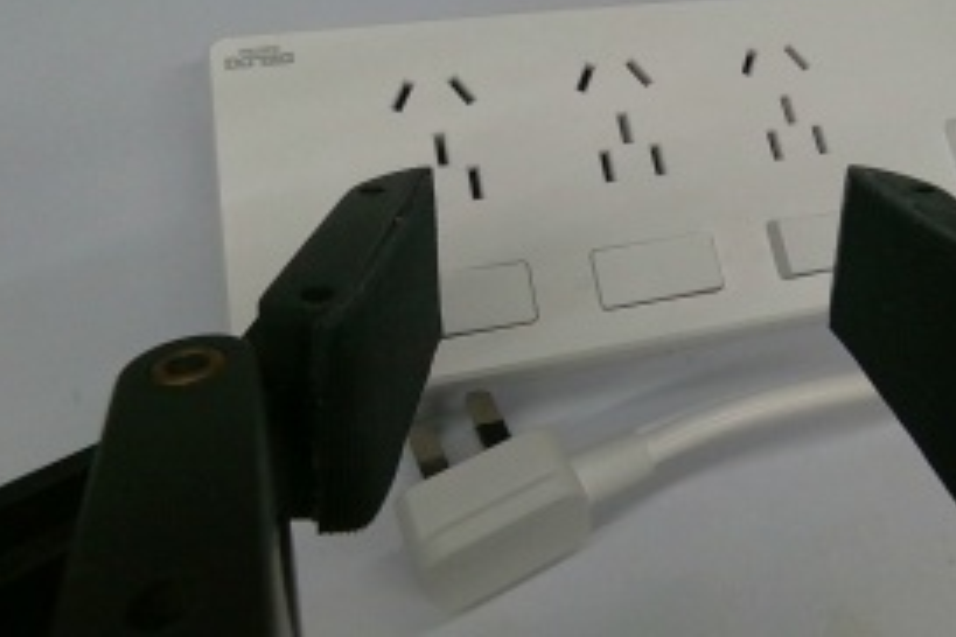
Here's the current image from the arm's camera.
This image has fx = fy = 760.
**If the camera pans steadily, which direction, right or left, makes the power strip drop out of view soonest?
A. right
B. left**
B.

**Suppose the image is a map with north at the bottom. Is the power strip north of the switch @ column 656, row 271?
A. yes
B. no**
B.

**If the robot must leave behind whichever item appears nearer the top of the photo, which of the switch or the power strip does it take?
A. the switch
B. the power strip**
A.

**If the photo were mistakenly rotated 180 degrees and then flipped left-to-right, which side of centre would the switch be on, left or right?
A. right
B. left**
A.

**Imagine wiping the image blank with a sideways stroke beginning at the right border. Does the power strip vanish ahead of the centre point?
A. yes
B. no**
A.

